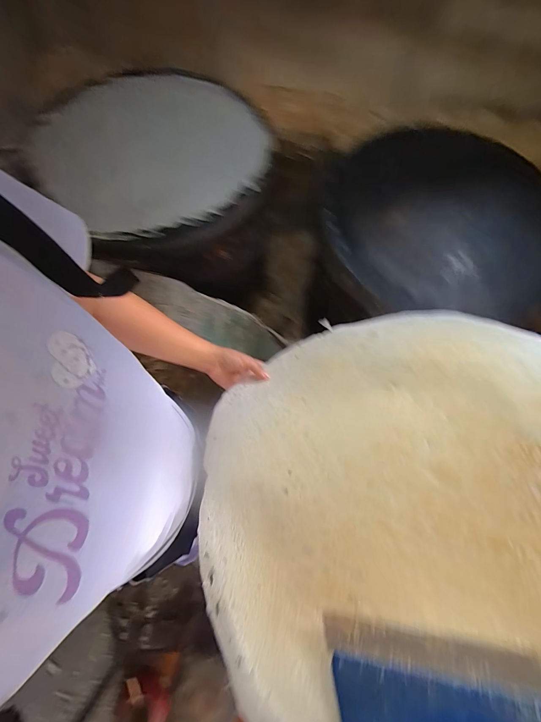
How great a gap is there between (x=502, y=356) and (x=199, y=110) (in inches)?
35.41

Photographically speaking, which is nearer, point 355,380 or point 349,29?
point 355,380

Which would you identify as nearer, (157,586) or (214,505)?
(214,505)

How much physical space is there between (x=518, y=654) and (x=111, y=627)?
4.204 ft

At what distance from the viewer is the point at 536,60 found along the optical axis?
971 mm

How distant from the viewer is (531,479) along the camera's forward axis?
0.329 m

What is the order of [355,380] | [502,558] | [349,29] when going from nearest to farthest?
1. [502,558]
2. [355,380]
3. [349,29]

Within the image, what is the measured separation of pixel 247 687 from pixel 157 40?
159.8cm

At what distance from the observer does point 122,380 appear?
27.4 cm

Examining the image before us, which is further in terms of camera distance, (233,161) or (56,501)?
(233,161)

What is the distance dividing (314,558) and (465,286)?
65.9 cm

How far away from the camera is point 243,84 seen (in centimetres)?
108.9

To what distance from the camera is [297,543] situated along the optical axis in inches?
14.05

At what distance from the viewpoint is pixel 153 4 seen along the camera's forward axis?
3.016 ft

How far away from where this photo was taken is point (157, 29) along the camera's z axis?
98.8cm

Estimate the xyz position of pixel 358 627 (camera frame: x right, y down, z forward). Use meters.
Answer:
(0.084, 0.253, 0.292)

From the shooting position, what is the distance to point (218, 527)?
1.267 feet

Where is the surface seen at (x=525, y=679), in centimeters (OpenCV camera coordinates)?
(20.5, 25.7, 24.9)

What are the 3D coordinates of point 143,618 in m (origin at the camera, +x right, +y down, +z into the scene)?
(-0.441, 0.895, 1.070)

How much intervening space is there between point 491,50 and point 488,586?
4.727ft

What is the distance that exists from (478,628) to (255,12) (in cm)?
134.1

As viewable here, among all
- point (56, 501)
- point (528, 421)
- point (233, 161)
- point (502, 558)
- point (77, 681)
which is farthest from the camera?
point (77, 681)

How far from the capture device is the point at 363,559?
1.079 feet
